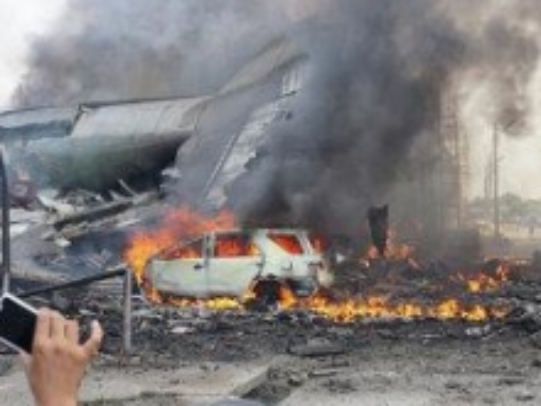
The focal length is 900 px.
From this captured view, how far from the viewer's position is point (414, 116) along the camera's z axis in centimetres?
2443

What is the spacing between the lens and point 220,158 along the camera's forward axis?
20.7 metres

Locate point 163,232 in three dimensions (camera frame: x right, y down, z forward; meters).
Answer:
(-2.16, 0.58, 18.07)

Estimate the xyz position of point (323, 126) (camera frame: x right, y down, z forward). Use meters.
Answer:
(1.26, -1.87, 22.15)

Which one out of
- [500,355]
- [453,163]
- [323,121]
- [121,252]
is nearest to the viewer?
[500,355]

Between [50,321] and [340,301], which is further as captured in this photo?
[340,301]

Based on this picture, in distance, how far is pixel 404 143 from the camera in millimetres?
24336

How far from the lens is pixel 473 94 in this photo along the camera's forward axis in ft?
85.9

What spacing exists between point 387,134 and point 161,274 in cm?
964

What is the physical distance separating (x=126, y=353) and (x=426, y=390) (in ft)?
12.7

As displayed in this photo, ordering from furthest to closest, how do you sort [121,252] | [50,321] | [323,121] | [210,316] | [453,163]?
[453,163]
[323,121]
[121,252]
[210,316]
[50,321]

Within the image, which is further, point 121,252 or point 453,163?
point 453,163

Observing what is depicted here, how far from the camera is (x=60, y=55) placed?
100 ft

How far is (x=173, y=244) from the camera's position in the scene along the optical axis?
16999 mm

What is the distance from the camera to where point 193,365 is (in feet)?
34.2

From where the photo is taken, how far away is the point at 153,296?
16.1 m

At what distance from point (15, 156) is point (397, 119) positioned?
10.5 meters

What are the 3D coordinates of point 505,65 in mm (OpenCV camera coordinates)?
(6404, -3804, 25355)

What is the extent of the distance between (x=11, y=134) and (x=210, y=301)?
1225 cm

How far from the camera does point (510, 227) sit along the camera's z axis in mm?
50265

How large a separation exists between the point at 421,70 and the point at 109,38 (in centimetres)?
1081

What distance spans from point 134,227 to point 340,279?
455 cm

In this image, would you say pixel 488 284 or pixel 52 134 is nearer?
pixel 488 284
